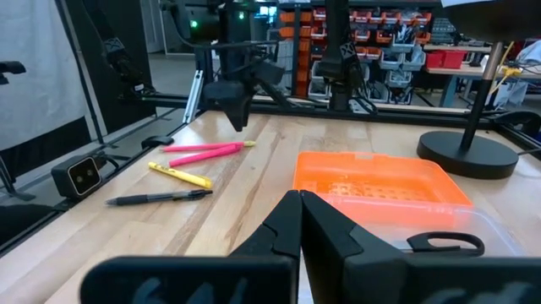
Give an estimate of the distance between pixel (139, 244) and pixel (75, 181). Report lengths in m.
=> About 0.143 m
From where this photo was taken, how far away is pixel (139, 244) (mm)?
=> About 305 mm
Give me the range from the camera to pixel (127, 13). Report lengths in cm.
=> About 243.9 cm
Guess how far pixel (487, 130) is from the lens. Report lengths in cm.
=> About 62.9 cm
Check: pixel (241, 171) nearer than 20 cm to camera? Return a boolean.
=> False
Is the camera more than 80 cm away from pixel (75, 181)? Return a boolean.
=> False
